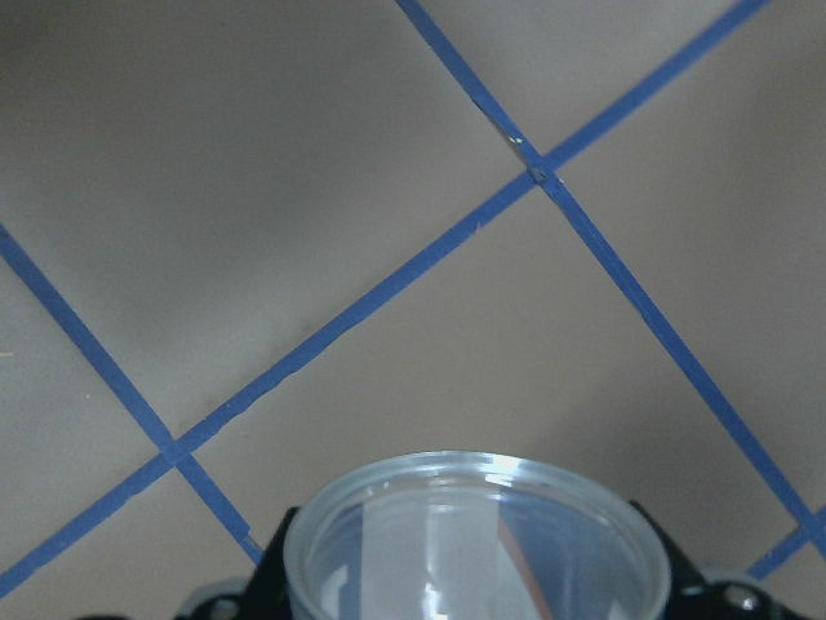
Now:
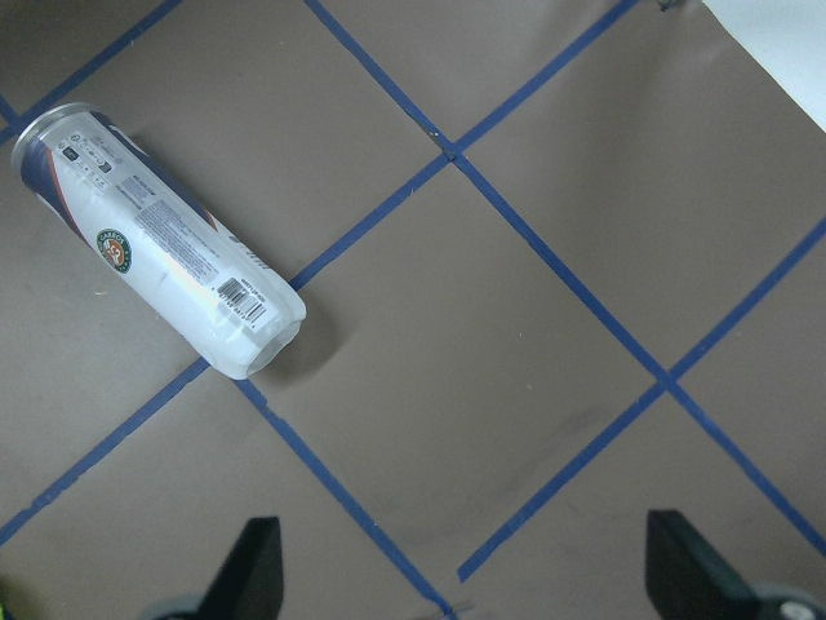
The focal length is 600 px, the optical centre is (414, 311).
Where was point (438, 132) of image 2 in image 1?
[521, 137]
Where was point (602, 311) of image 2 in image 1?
[734, 418]
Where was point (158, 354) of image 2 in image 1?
[93, 449]
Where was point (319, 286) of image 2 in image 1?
[335, 360]
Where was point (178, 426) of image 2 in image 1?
[123, 555]
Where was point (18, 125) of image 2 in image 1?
out of view
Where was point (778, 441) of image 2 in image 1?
out of view
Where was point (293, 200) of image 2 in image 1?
[302, 230]
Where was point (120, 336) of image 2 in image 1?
[38, 420]
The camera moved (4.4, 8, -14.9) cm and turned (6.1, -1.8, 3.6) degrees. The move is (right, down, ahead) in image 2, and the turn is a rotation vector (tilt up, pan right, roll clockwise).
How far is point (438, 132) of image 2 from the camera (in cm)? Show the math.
Same point in image 1: (521, 137)
Lens distortion: small
Without the rotation = (521, 137) rotated by (-6.1, 1.8, -3.6) degrees = (529, 197)
Shift in x = 529 - 438 = 91 px
Pixels from centre = 529 - 414 = 115 px
Depth = (focal length * move right - pixels from centre * move ahead) / shift = (600 * 4.4 - 115 * (-14.9)) / 91 = (2640 - (-1713.5)) / 91 = 4353.5 / 91 = 47.8 cm
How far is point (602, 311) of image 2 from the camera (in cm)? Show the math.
Same point in image 1: (734, 418)
Lens distortion: small
Without the rotation = (734, 418) rotated by (-6.1, 1.8, -3.6) degrees = (775, 466)
Shift in x = 775 - 602 = 173 px
Pixels from centre = 775 - 414 = 361 px
Depth = (focal length * move right - pixels from centre * move ahead) / shift = (600 * 4.4 - 361 * (-14.9)) / 173 = (2640 - (-5378.9)) / 173 = 8018.9 / 173 = 46.4 cm
